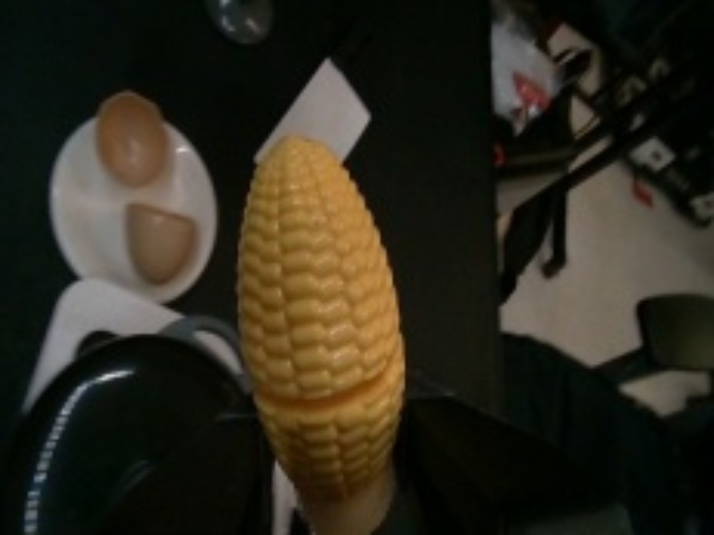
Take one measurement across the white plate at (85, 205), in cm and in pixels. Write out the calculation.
Real span ≈ 10.1 cm
Edge pixels: (52, 204), (215, 217)
Apparent span = √((215 − 52)² + (217 − 204)²) = 164 px
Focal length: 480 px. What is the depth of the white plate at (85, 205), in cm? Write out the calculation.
Depth = focal length × real span ÷ apparent span = 480 × 10.1 ÷ 164 = 29.6 cm
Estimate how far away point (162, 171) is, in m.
0.318
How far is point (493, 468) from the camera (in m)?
0.084
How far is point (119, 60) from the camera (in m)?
0.329
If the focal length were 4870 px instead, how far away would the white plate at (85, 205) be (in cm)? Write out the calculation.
Depth = focal length × real span ÷ apparent span = 4870 × 10.1 ÷ 164 = 299.9 cm
